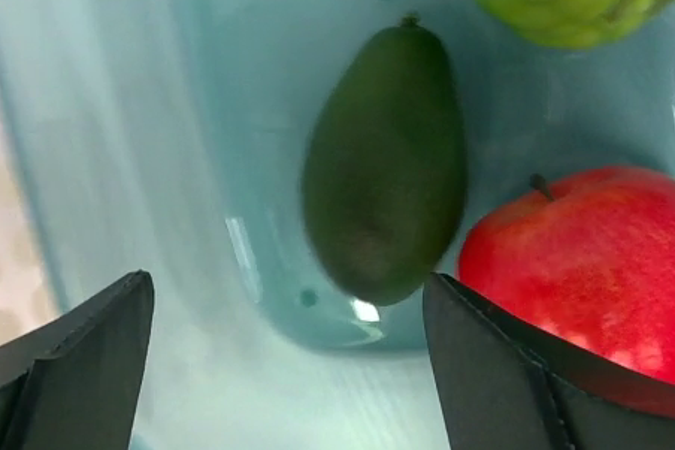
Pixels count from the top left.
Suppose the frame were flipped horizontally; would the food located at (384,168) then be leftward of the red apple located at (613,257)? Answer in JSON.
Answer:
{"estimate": "no"}
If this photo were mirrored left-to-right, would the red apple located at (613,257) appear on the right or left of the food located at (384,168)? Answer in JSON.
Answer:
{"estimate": "left"}
